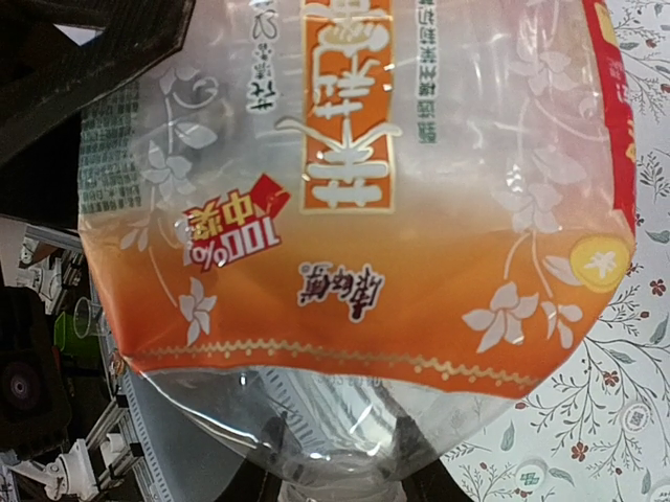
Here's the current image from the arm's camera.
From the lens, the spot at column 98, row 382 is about two thousand one hundred ninety-eight millimetres away.
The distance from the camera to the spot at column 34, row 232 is four hundred seventy-six millimetres.
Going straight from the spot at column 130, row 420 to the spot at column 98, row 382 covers two thousand two hundred thirty-five millimetres.
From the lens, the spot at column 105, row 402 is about two thousand ninety-five millimetres away.
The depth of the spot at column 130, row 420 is five hundred ninety-five millimetres.
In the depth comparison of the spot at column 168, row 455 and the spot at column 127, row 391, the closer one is the spot at column 168, row 455.
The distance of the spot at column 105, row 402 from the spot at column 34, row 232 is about two thousand three hundred twenty millimetres.
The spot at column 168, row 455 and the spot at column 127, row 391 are one hundred ninety millimetres apart.
